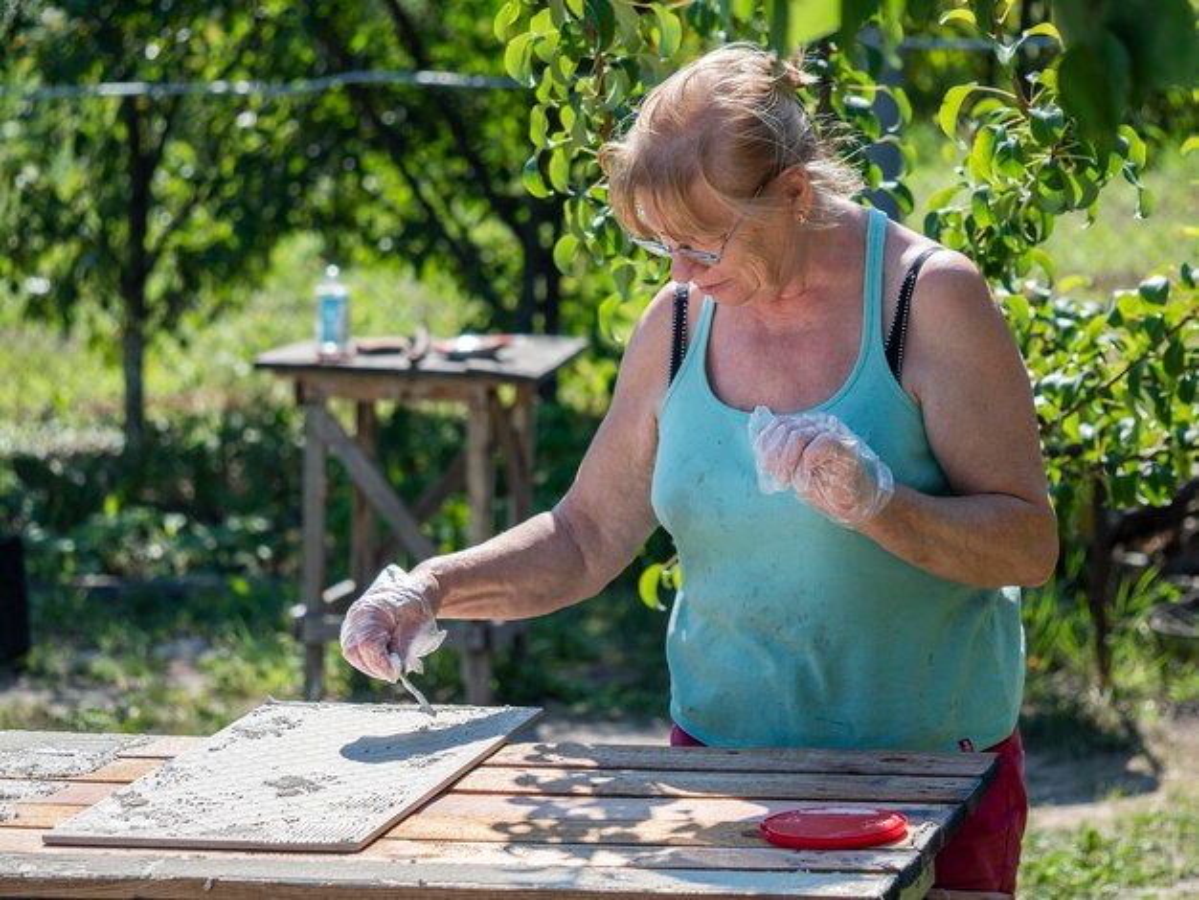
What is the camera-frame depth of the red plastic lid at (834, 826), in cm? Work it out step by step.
Edge pixels: (760, 828), (907, 828)
True size parallel to the image plane: about 14.9 cm
Size in pixels = 907 - 760 = 147 px
Focal length: about 3110 px
Depth = focal length * true size / size in pixels = 3110 * 14.9 / 147 = 315.2 cm
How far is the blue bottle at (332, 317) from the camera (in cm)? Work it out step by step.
Edge pixels: (332, 264), (332, 359)
True size parallel to the image plane: about 25.8 cm
Size in pixels = 359 - 264 = 95 px
Depth = focal length * true size / size in pixels = 3110 * 25.8 / 95 = 844.6 cm
